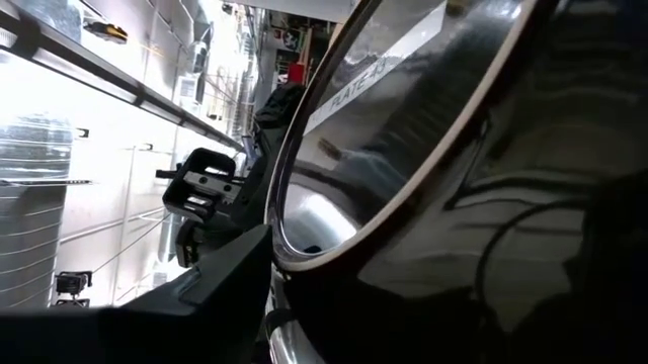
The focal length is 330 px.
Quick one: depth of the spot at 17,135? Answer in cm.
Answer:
196.7 centimeters
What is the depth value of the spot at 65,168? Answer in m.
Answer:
2.346 meters
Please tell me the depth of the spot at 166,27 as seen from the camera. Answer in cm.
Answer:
395.4 centimeters
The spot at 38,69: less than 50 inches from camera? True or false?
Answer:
false
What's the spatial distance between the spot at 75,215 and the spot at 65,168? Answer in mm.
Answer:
700 millimeters
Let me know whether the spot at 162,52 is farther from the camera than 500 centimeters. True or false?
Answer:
false
